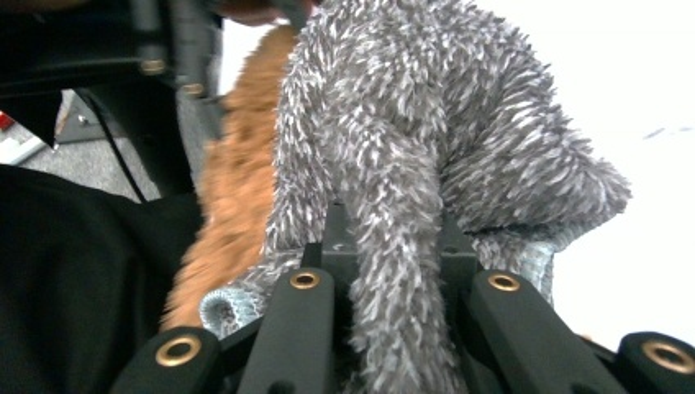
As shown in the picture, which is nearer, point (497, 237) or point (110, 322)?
point (497, 237)

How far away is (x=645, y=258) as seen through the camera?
25.2 centimetres

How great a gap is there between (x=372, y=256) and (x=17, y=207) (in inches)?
14.12

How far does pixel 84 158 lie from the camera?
1198mm

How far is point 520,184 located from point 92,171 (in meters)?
1.40

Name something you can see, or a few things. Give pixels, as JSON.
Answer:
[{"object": "bear", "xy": [238, 164]}]

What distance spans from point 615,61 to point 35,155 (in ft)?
5.22

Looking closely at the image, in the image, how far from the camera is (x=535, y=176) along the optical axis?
0.296 ft

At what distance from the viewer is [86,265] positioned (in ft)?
0.96

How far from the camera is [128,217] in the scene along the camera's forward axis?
14.03 inches

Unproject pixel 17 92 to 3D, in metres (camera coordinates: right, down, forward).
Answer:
(-0.336, -0.106, 0.361)

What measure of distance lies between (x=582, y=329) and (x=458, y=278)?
21.3 centimetres

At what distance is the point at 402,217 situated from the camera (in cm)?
7.4

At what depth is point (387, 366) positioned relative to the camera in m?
0.06

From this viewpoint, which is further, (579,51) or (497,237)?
(579,51)

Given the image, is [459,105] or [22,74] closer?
[459,105]

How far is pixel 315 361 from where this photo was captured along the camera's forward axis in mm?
52

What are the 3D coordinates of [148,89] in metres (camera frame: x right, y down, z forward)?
(-0.225, -0.122, 0.402)
